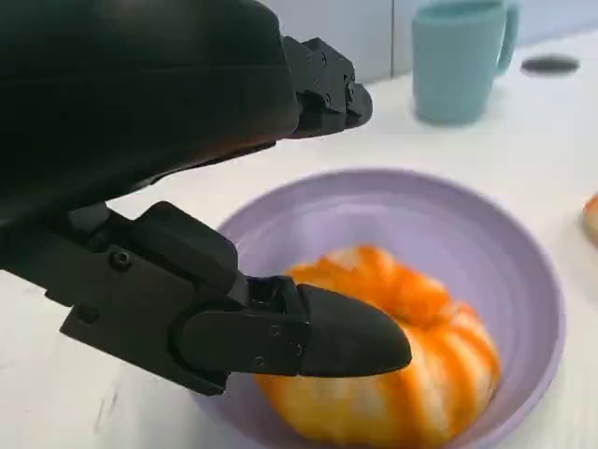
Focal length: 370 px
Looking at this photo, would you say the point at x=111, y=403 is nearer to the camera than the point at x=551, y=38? yes
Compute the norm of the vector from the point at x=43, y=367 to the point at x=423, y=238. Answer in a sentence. Going straight from the point at x=43, y=367 to the point at x=423, y=238 covers 0.239 m.
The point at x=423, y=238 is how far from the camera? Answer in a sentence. From the lens, the point at x=423, y=238 is about 0.224 m away.
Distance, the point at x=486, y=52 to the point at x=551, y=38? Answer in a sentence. The point at x=486, y=52 and the point at x=551, y=38 sit about 0.246 m from each other.
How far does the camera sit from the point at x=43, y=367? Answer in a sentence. From the lens, the point at x=43, y=367 is about 0.214 m away.
